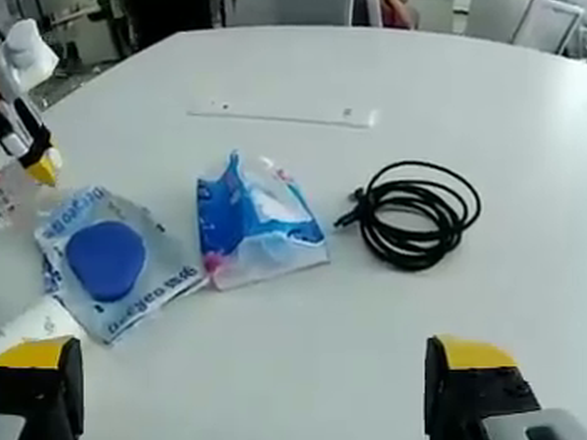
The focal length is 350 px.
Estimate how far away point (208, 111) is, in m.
0.597
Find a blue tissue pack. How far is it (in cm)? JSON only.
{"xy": [258, 228], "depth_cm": 28.3}
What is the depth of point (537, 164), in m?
0.359
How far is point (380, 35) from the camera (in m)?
0.875
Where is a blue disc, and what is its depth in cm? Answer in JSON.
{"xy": [106, 253], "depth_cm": 34.4}
